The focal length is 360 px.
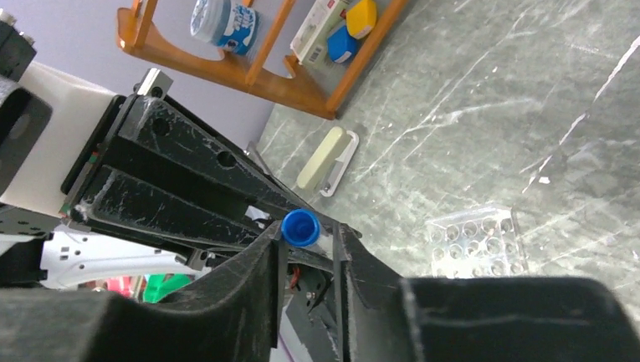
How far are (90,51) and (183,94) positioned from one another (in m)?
0.15

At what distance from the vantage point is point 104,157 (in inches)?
6.00

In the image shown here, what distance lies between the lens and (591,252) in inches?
11.19

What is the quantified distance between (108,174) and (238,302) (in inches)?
4.33

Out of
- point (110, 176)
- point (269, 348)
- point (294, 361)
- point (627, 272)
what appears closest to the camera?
point (269, 348)

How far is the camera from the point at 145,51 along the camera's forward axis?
0.40 meters

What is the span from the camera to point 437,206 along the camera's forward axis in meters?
0.40

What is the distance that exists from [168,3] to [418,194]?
1.598 ft

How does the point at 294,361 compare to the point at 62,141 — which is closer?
the point at 62,141

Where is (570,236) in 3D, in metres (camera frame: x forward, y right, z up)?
(0.298, 0.210, -0.046)

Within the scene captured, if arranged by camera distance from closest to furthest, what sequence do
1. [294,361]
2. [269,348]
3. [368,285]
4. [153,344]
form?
[153,344]
[368,285]
[269,348]
[294,361]

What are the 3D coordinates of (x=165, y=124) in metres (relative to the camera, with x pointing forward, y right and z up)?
(0.158, -0.067, 0.024)

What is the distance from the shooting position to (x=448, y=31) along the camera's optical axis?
427 millimetres

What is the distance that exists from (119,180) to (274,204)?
6.9 centimetres

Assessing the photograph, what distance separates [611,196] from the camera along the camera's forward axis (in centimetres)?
27.9

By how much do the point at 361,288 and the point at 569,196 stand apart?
30.3 centimetres

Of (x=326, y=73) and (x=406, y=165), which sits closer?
(x=406, y=165)

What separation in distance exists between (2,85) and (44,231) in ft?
0.64

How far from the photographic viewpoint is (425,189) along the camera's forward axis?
0.42 metres

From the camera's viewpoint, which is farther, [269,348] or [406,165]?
[406,165]

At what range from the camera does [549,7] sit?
1.116 ft

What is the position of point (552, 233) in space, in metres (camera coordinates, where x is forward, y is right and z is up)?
(0.309, 0.202, -0.046)

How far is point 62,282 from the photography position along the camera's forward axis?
1.418 feet
